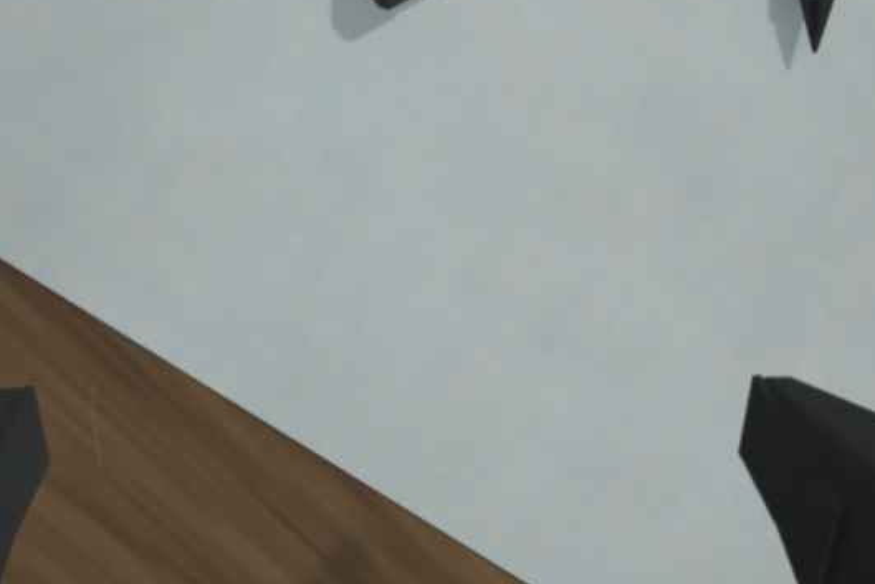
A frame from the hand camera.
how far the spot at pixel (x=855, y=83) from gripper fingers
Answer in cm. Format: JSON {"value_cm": 13.0}
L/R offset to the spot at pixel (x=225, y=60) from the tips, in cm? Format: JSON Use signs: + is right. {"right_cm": -2.8}
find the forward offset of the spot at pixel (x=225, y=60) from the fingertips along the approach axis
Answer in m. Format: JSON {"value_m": 0.055}
